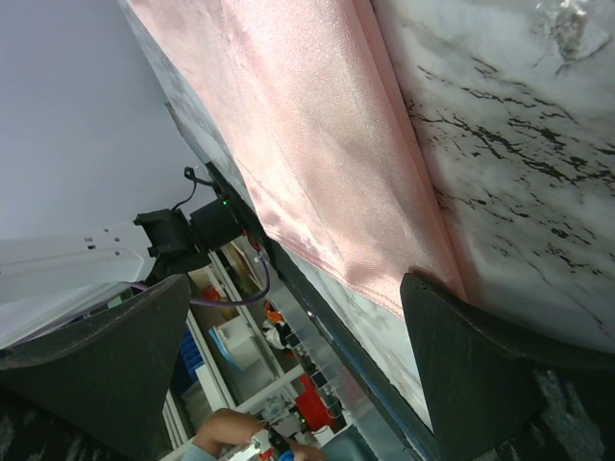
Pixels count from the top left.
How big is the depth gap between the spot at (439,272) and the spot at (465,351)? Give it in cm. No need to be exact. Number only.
3
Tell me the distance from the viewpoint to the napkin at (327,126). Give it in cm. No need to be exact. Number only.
13
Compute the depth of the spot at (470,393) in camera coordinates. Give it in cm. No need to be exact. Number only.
9
